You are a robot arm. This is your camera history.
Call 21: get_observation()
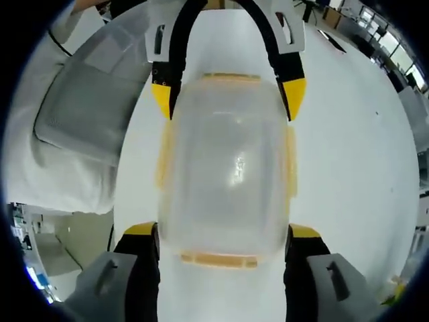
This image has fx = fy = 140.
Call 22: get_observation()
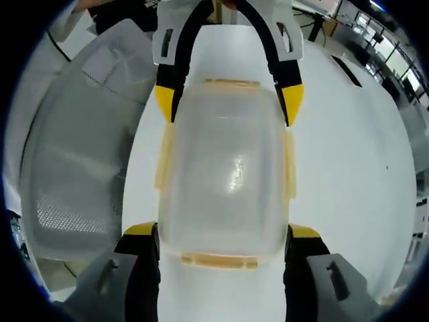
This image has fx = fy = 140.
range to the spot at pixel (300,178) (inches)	7.0
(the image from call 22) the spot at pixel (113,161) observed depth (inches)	7.5
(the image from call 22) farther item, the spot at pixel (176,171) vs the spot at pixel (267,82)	spot at pixel (267,82)
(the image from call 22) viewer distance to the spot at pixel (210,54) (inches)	10.1
